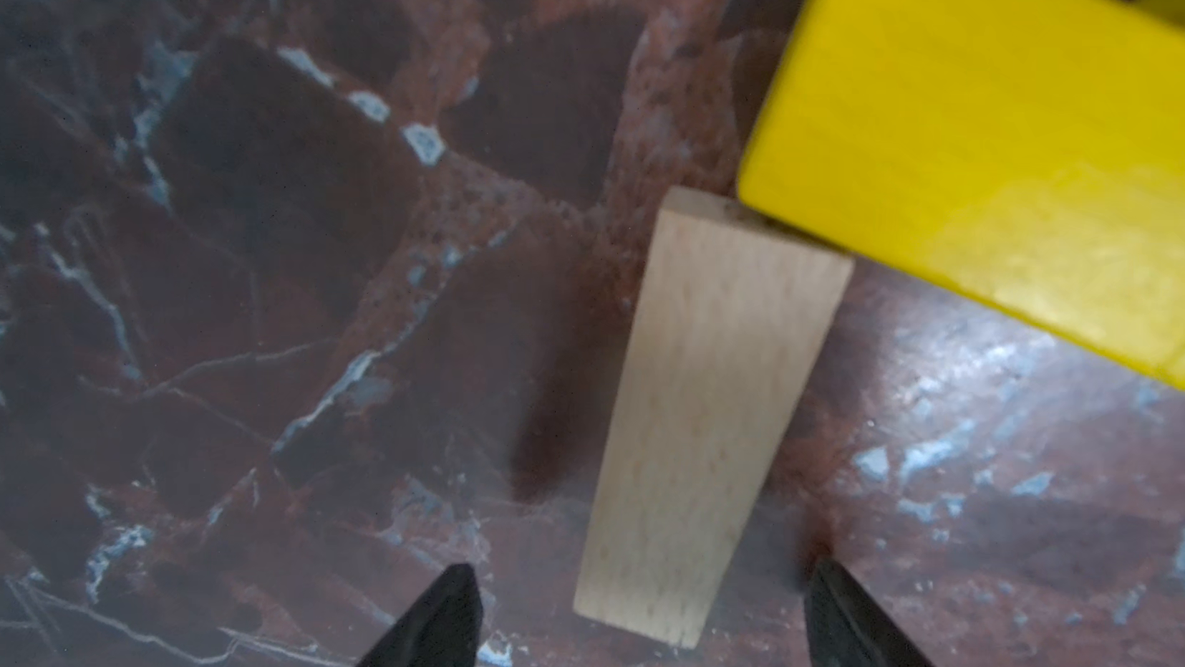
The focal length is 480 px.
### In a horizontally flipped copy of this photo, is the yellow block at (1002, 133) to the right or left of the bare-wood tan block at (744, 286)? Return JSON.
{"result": "left"}

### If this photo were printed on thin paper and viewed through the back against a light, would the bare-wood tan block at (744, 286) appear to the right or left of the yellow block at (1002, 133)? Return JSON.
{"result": "right"}

